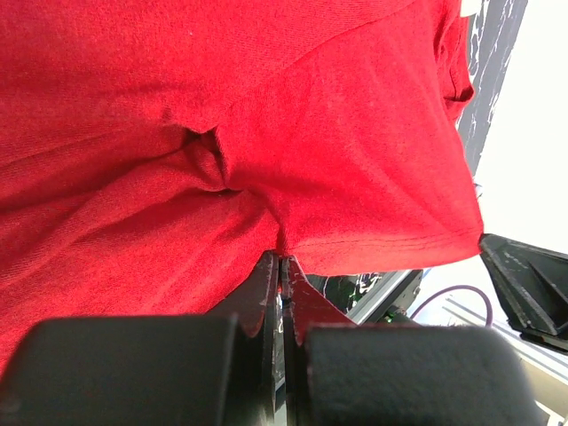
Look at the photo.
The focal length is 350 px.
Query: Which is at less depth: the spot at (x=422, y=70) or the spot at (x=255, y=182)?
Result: The spot at (x=255, y=182).
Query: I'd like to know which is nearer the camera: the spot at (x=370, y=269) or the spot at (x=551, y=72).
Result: The spot at (x=370, y=269).
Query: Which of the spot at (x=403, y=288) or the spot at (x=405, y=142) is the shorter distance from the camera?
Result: The spot at (x=405, y=142).
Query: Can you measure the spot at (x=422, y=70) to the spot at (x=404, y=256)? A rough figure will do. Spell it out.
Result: One hundred twelve millimetres.
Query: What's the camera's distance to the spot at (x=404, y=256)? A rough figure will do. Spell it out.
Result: Two hundred thirteen millimetres.
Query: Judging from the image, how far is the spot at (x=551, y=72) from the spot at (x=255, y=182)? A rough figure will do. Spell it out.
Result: Four hundred seventy-four millimetres.
